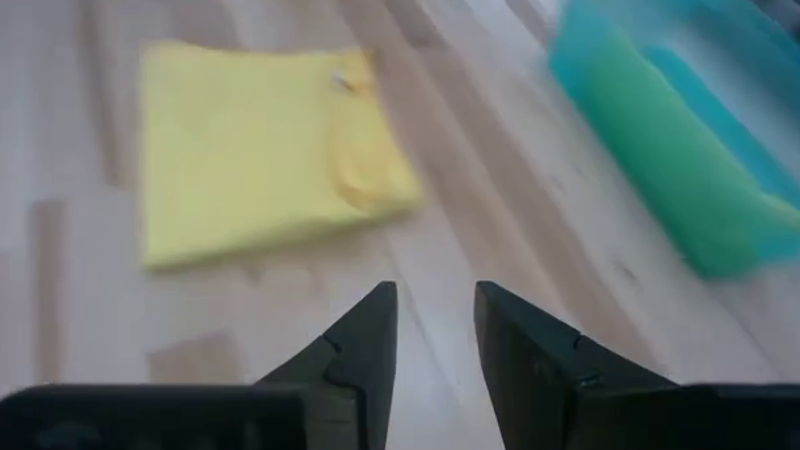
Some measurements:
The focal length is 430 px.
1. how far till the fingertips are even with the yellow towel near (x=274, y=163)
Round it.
0.16 m
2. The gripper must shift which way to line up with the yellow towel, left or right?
left
